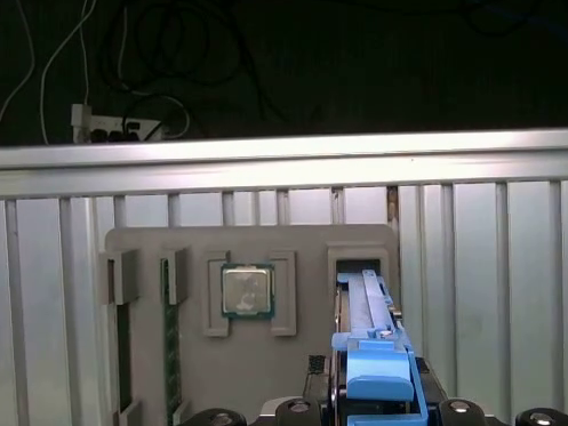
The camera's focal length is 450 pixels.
> Scanning the picture right to left like Arabic text, which would you reach first, the chip located at (x=247, y=291) or the disk?
The disk.
> Of the statements the disk is nearer or the chip located at (x=247, y=291) is nearer, regarding closeness to the lens, which one holds?
The disk is nearer.
> Dragging the mouse pointer from the chip located at (x=247, y=291) to the disk in this image, which way would it move, left or right?
Right.
> At a constant speed, which of the chip located at (x=247, y=291) or the disk would the camera reach later if heading straight for it?
The chip.
